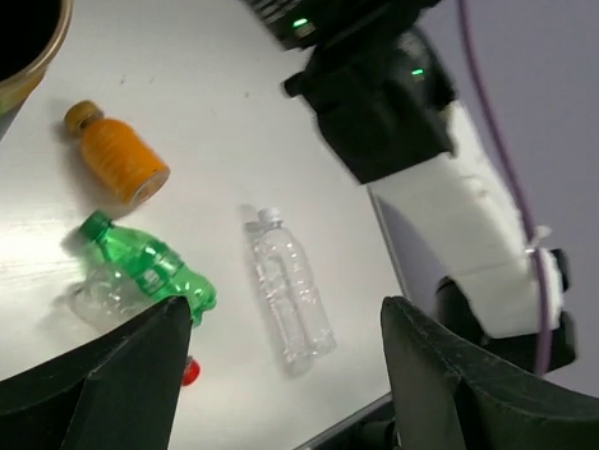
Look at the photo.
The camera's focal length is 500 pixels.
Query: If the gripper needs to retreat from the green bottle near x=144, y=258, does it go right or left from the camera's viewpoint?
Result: right
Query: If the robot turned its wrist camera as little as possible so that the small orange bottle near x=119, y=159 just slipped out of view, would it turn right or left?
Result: right
